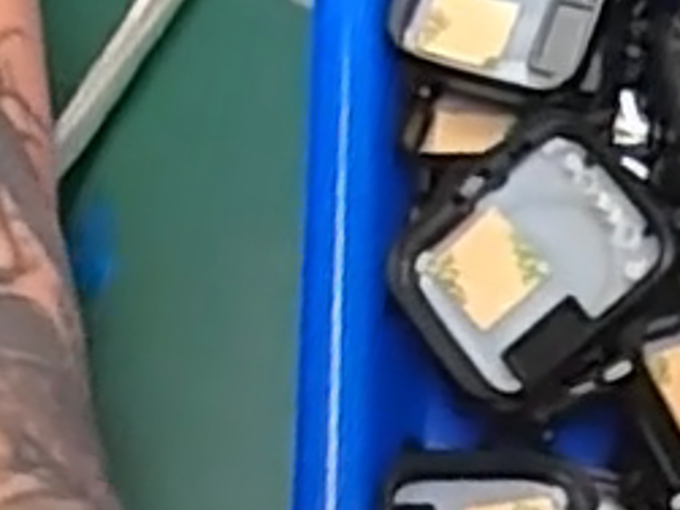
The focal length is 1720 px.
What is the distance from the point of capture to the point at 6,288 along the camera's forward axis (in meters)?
0.22

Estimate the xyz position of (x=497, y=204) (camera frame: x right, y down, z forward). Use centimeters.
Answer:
(2.7, -0.8, 29.0)

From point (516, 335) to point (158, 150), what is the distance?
0.11m

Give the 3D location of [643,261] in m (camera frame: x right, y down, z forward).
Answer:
(0.049, 0.001, 0.275)

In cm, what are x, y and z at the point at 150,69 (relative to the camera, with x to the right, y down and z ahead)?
(-4.0, -3.9, 36.4)

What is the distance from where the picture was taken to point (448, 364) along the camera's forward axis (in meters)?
0.29

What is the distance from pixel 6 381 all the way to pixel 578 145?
0.11 metres

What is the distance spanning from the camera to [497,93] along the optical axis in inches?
11.99

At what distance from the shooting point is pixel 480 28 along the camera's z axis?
317 mm

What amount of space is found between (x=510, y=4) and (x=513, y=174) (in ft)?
0.14

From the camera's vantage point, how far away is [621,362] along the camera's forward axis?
0.856 feet

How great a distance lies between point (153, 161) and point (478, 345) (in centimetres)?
11.1

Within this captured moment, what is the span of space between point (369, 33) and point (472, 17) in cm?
2.2

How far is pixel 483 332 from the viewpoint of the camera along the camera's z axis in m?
0.29

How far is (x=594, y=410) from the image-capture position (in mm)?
275

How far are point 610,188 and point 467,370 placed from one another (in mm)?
38

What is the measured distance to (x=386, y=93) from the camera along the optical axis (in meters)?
0.30

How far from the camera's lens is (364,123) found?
30.2cm
